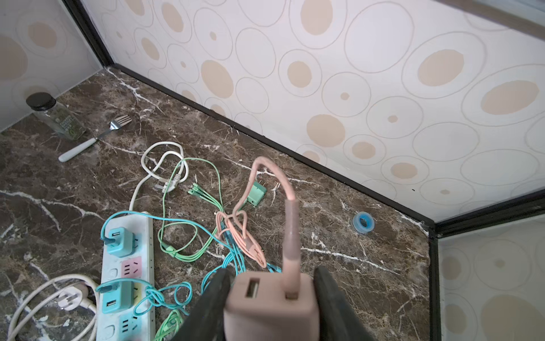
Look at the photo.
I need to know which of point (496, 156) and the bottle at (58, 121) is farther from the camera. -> The bottle at (58, 121).
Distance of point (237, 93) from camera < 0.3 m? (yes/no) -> No.
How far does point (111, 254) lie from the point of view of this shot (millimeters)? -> Around 336 mm.
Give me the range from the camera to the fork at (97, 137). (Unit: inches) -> Around 19.7 in.
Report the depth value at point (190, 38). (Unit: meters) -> Around 0.483 m.
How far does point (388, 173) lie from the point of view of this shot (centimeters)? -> Around 52.3 cm.
